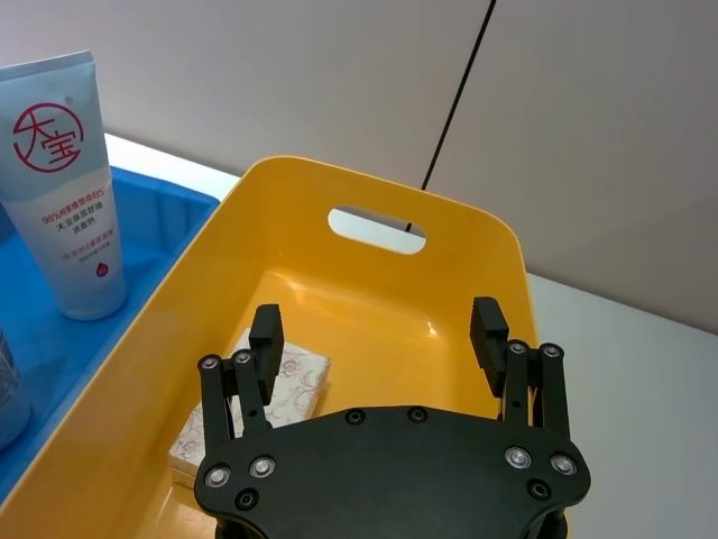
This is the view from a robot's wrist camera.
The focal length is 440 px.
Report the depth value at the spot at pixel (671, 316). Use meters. about 0.476m
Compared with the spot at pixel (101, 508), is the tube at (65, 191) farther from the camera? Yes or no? yes
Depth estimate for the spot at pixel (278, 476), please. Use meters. about 0.103m
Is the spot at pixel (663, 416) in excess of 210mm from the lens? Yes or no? yes
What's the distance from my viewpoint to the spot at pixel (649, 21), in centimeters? about 30.3cm
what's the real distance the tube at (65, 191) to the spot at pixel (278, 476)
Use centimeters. about 23.2cm
